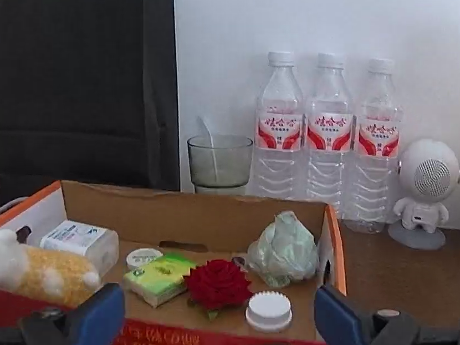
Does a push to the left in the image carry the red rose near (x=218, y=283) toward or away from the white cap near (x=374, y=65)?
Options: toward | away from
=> away from
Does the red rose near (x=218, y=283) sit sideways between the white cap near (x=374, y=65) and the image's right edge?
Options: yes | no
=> no
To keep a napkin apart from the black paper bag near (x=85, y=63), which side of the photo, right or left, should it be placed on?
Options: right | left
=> right
